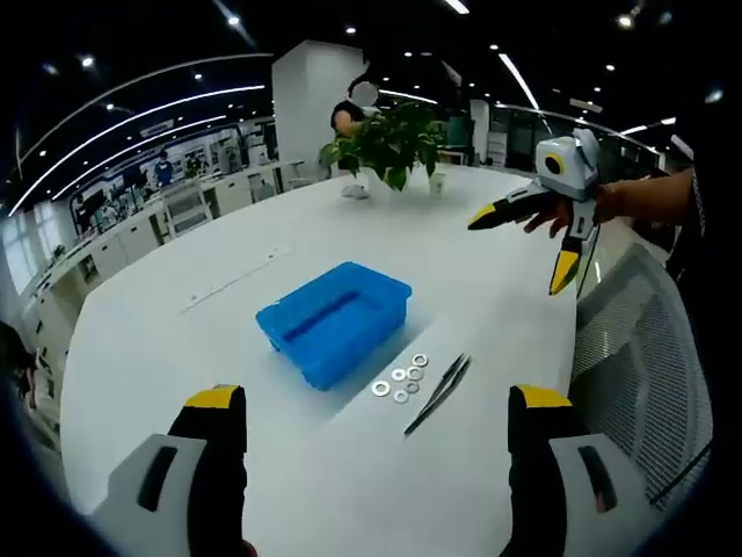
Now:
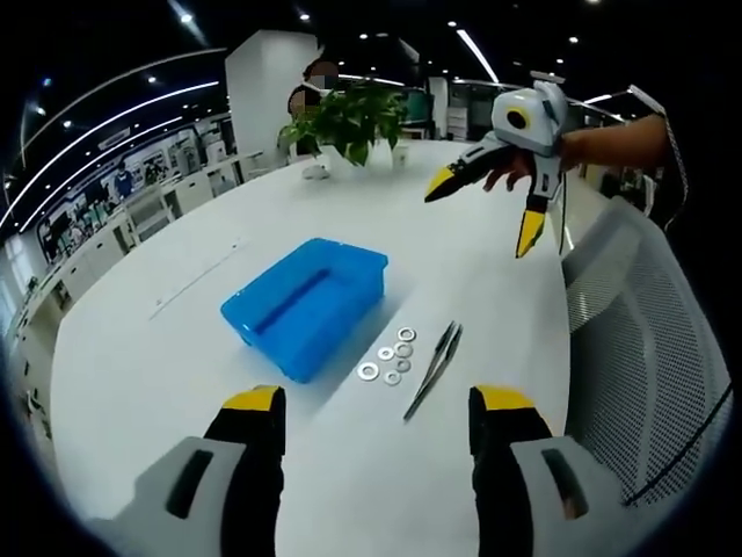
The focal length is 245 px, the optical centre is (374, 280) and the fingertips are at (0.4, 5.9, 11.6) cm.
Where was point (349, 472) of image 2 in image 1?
[350, 473]
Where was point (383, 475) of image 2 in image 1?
[379, 478]
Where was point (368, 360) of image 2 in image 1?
[382, 378]
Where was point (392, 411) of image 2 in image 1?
[396, 426]
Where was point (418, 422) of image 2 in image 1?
[418, 438]
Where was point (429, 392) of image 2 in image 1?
[431, 413]
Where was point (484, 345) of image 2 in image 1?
[492, 375]
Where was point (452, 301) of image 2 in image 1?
[470, 333]
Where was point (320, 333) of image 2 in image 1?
[344, 348]
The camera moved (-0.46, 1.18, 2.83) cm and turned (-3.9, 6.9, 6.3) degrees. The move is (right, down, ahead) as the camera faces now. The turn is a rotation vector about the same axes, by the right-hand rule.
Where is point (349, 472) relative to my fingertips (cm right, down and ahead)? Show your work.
Match in image 1: (350, 473)
Lens distortion: too large to triangulate
Depth by eye: about 14.5 cm
Right of the camera: about -2.0 cm
Down from the camera: about 14.9 cm
Offset = (right, down, depth) - fingertips = (-2.0, 14.9, 14.5) - (0.4, 5.9, 11.6) = (-2.4, 9.0, 2.9) cm
Between the fingers? no
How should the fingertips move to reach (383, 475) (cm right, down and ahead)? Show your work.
Match in image 1: (379, 478)
Lens distortion: too large to triangulate
Depth by eye: about 14.3 cm
Right of the camera: about 0.6 cm
Down from the camera: about 14.9 cm
Offset = (right, down, depth) - fingertips = (0.6, 14.9, 14.3) - (0.4, 5.9, 11.6) = (0.2, 9.0, 2.7) cm
Between the fingers? no
